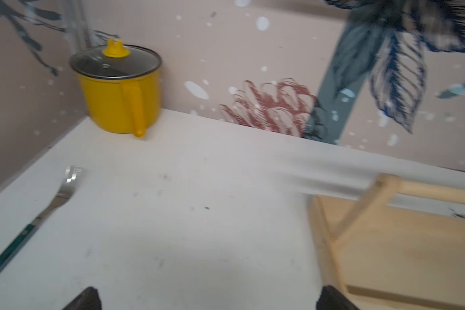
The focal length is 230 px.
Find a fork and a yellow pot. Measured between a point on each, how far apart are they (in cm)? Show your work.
Fork: pixel (67, 188), depth: about 37.1 cm
Yellow pot: pixel (116, 69), depth: about 41.1 cm
Gap across the image: about 20.9 cm
Depth gap = 41.1 - 37.1 = 4.0 cm
Straight-line distance = sqrt(gap across the image^2 + depth gap^2) = sqrt(20.9^2 + 4.0^2) = 21.3 cm
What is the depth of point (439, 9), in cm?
38.7
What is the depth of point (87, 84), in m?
0.413
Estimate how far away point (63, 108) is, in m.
0.533
